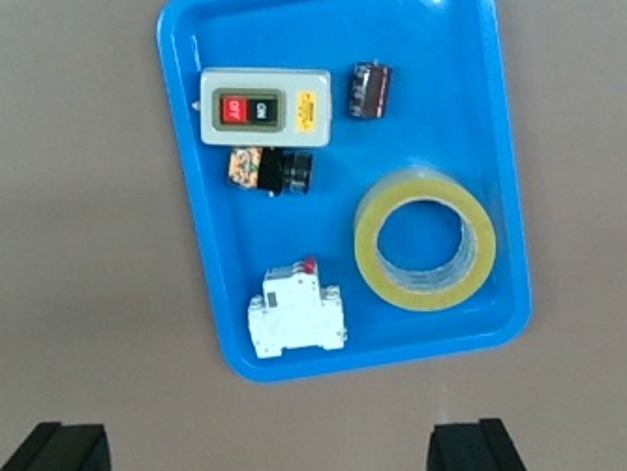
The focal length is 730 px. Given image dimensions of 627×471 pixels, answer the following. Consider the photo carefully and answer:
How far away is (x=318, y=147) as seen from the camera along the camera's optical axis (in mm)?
608

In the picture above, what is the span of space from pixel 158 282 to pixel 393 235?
8.19 inches

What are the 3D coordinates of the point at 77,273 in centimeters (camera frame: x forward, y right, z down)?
(63.9, -20.6, 3.2)

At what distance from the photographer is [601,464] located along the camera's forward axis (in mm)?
681

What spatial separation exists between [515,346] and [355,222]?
0.19 m

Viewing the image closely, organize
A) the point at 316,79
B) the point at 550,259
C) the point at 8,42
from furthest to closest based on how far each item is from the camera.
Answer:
the point at 550,259 > the point at 8,42 > the point at 316,79

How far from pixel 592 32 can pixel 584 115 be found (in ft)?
0.22

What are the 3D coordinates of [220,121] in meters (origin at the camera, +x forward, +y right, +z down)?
(0.548, -0.070, -0.087)

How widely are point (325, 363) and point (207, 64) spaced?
268 millimetres

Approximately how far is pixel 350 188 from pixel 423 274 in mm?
97

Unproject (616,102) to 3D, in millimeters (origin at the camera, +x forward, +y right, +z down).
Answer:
(592, 251, -110)

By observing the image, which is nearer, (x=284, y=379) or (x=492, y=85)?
(x=492, y=85)

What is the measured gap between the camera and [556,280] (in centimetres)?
63.5

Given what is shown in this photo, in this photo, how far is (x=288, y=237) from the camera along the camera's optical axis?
0.63m

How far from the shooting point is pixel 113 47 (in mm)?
587

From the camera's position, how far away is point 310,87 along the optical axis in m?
0.54

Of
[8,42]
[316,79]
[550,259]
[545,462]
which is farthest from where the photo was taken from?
[545,462]

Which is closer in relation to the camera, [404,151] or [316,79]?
[316,79]

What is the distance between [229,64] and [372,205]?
0.539ft

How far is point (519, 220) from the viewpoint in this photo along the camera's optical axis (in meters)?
0.59

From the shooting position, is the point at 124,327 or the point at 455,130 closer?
the point at 455,130

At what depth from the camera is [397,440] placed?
67.7 centimetres

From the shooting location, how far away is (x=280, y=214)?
2.048ft
